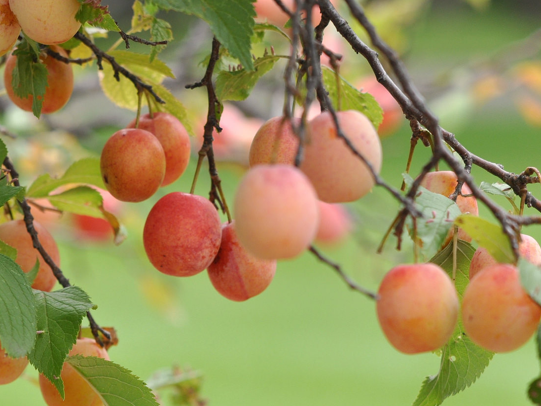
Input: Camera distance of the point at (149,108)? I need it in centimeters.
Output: approx. 56.4 centimeters
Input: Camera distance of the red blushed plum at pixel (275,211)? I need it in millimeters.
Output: approx. 359 millimeters
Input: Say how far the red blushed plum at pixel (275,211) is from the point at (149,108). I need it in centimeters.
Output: approx. 21.6 centimeters
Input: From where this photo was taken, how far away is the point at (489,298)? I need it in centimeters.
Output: approx. 39.3 centimeters
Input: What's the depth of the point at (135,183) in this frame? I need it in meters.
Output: approx. 0.522 meters
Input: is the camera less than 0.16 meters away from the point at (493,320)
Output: no
